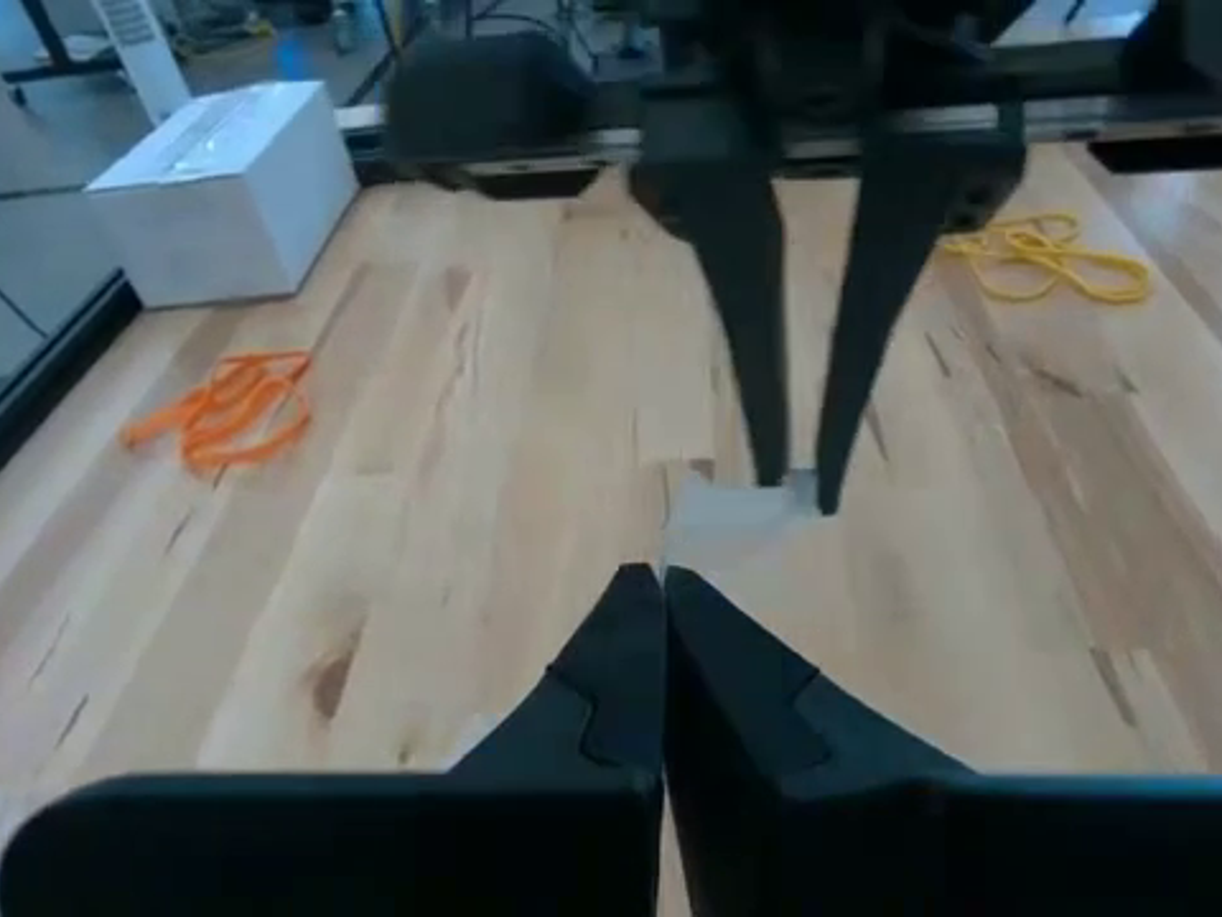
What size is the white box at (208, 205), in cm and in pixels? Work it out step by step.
True span ~ 16.6 cm
Edges: (110, 236), (349, 163)
Span in the image = sqrt((349 - 110)**2 + (236 - 163)**2) = 250 px
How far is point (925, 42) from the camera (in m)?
0.154
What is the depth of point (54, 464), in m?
0.411
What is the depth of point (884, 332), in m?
0.166
